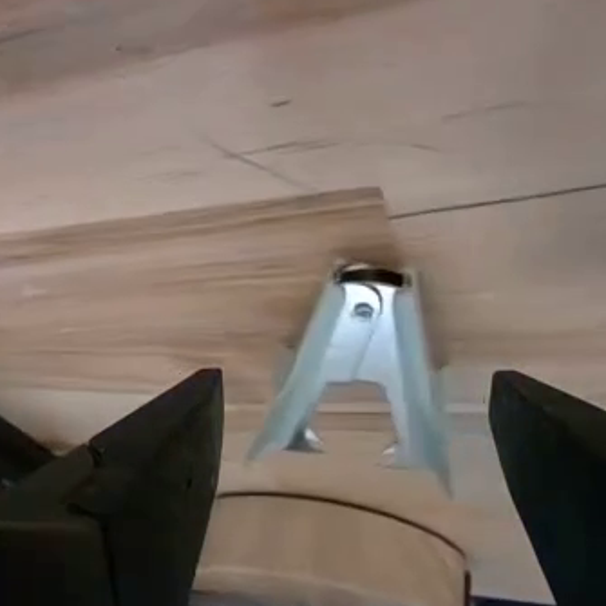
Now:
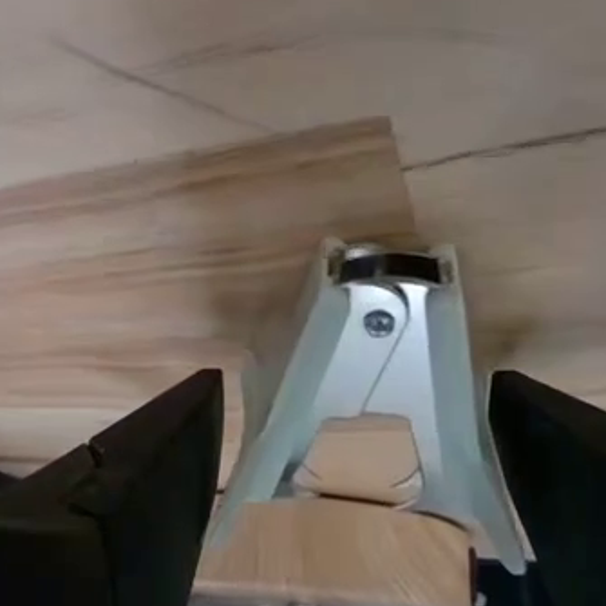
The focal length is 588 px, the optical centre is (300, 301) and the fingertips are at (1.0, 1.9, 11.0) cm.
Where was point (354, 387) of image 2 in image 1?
[346, 360]
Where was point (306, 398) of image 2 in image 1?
[314, 369]
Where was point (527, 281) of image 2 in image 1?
[470, 298]
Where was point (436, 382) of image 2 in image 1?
[402, 358]
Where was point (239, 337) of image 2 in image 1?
[277, 336]
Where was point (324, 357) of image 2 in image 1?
[326, 337]
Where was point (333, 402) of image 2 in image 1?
[332, 371]
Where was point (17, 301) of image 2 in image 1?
[127, 297]
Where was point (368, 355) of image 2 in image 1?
[356, 335]
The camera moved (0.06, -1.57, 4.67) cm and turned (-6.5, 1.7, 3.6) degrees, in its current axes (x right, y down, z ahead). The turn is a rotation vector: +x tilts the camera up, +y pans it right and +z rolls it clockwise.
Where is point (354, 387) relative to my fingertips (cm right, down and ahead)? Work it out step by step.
Same point in image 1: (346, 360)
Lens distortion: small
Corrected for the turn = (346, 360) rotated by (6.5, -1.7, -3.6) degrees = (330, 291)
Disparity in y = 291 - 387 = -96 px
Pixels from centre = 291 - 301 = -10 px
Depth = (focal length * move down - pixels from centre * move ahead) / disparity = (588 * (-1.57) - (-10) * 4.67) / (-96) = (-923.16 - (-46.7)) / (-96) = -876.46 / (-96) = 9.1 cm
Right of the camera = (x - centre x) * depth / focal length = (354 - 300) * 9.1 / 588 = 0.8 cm
Down from the camera = (y - centre y) * depth / focal length = (387 - 301) * 9.1 / 588 = 1.3 cm
From the fingertips = (right, down, depth) - fingertips = (0.8, 1.3, 9.1) - (1.0, 1.9, 11.0) = (-0.2, -0.6, -1.9) cm
Is that point where the fingertips would close? maybe
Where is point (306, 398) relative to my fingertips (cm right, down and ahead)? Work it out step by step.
Same point in image 1: (314, 369)
Lens distortion: small
Corrected for the turn = (314, 369) rotated by (6.5, -1.7, -3.6) degrees = (299, 302)
Disparity in y = 302 - 398 = -96 px
Pixels from centre = 302 - 301 = 1 px
Depth = (focal length * move down - pixels from centre * move ahead) / disparity = (588 * (-1.57) - 1 * 4.67) / (-96) = (-923.16 - 4.67) / (-96) = -927.83 / (-96) = 9.7 cm
Right of the camera = (x - centre x) * depth / focal length = (306 - 300) * 9.7 / 588 = 0.1 cm
Down from the camera = (y - centre y) * depth / focal length = (398 - 301) * 9.7 / 588 = 1.6 cm
From the fingertips = (right, down, depth) - fingertips = (0.1, 1.6, 9.7) - (1.0, 1.9, 11.0) = (-0.9, -0.3, -1.3) cm
Is that point where the fingertips would close? yes
